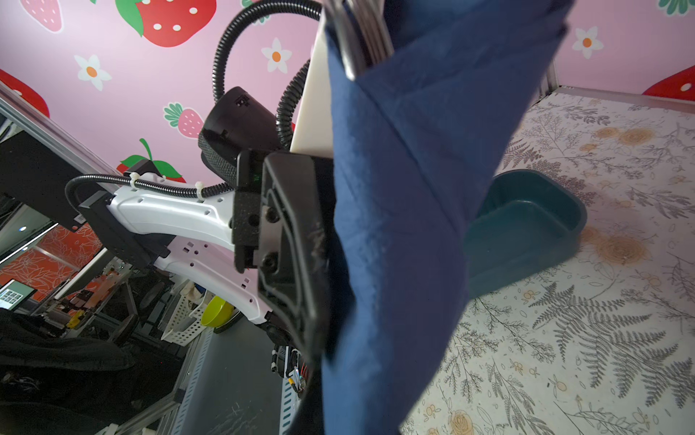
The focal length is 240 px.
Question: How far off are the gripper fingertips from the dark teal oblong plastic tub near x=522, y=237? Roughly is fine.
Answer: 44 centimetres

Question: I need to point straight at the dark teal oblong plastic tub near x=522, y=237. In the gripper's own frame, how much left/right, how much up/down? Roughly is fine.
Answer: right: 30 centimetres, then down: 13 centimetres

